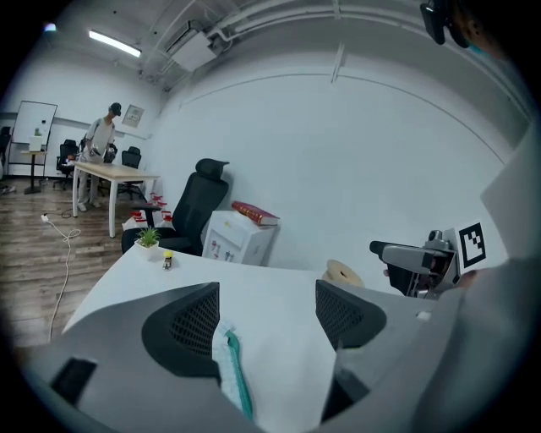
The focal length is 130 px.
Straight-line distance, the spot at pixel (228, 205) to the black chair at pixel (199, 208): 9.7 in.
The spot at pixel (172, 202) appears at a camera distance of 61.8 in.
The z-distance from the camera to the black chair at pixel (199, 208) is 35.5 in.
